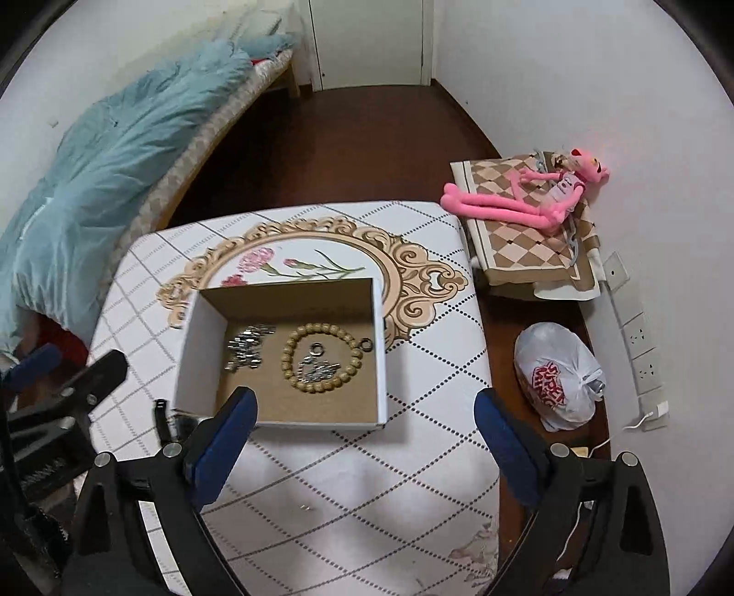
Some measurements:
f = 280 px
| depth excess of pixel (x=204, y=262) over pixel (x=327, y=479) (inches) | 4.9 |
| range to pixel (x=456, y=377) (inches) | 10.3 |
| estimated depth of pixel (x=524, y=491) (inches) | 2.4 |
